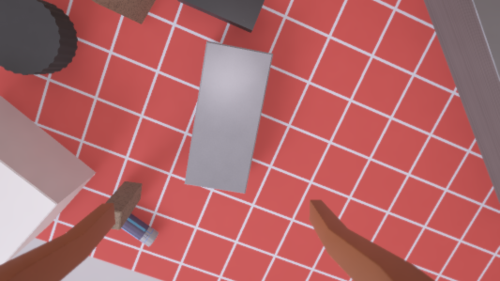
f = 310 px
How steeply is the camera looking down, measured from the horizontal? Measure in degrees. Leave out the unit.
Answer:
76
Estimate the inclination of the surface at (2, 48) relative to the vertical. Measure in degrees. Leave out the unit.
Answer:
90
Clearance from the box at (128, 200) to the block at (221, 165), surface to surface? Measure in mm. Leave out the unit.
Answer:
44
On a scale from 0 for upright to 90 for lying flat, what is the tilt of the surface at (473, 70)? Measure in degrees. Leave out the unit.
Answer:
0
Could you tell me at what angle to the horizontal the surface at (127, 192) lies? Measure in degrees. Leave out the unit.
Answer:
90
